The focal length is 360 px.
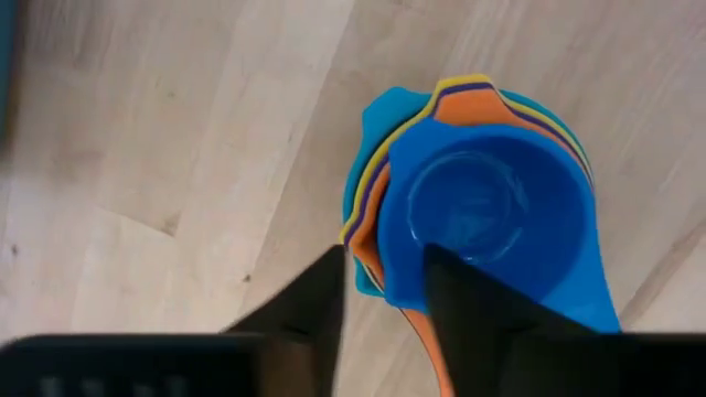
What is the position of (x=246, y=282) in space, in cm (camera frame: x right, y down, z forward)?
(-6.0, 4.5, 19.6)

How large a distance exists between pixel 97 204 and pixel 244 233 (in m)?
0.082

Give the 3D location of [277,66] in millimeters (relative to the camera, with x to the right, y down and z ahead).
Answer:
(-36, -62, 164)

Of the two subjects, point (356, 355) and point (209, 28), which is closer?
point (209, 28)

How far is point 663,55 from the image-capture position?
0.492 feet

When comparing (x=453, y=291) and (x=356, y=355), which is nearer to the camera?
(x=453, y=291)

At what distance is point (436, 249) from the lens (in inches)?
4.02

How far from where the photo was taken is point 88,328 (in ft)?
0.701

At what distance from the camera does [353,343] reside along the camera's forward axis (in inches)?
7.92

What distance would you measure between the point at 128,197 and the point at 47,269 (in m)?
0.073

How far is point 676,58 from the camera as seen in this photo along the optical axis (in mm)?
150

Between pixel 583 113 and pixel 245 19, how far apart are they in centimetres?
15.7

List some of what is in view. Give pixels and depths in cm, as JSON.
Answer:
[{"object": "cups", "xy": [385, 238], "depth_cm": 10.7}, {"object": "dark blue cup", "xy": [484, 210], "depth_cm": 12.4}]

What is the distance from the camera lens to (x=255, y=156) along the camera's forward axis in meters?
0.177

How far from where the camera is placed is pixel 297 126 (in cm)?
17.1

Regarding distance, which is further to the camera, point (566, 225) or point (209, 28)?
point (209, 28)

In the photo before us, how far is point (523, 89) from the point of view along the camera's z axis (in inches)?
6.22

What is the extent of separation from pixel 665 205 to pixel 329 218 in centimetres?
16.1
